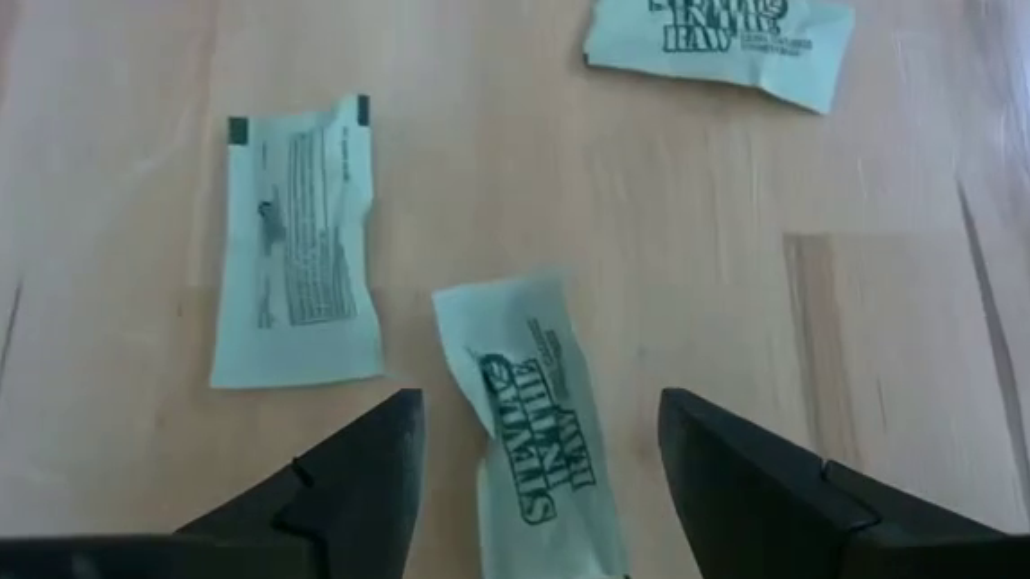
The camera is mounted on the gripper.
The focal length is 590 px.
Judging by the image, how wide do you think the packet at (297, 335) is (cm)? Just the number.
3
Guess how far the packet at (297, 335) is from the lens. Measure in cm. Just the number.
12
